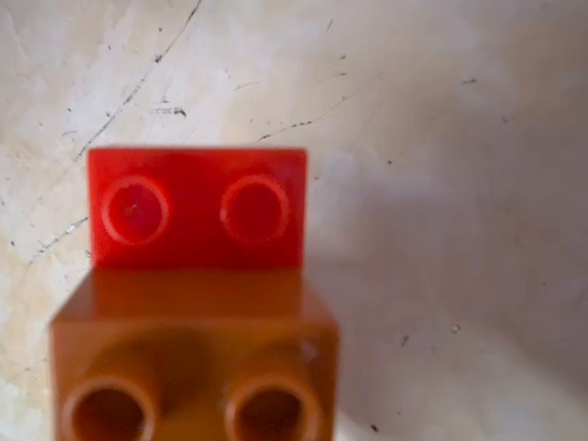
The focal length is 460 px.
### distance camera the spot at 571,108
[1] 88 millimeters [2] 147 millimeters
[2] 147 millimeters

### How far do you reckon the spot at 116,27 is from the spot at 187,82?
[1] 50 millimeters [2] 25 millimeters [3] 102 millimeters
[1] 50 millimeters

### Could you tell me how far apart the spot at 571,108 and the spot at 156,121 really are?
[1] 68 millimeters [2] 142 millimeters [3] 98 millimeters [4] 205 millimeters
[2] 142 millimeters

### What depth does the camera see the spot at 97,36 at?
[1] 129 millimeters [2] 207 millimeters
[2] 207 millimeters

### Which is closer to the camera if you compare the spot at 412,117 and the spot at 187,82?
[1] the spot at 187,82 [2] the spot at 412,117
[2] the spot at 412,117

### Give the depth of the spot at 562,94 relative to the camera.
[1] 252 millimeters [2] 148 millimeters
[2] 148 millimeters

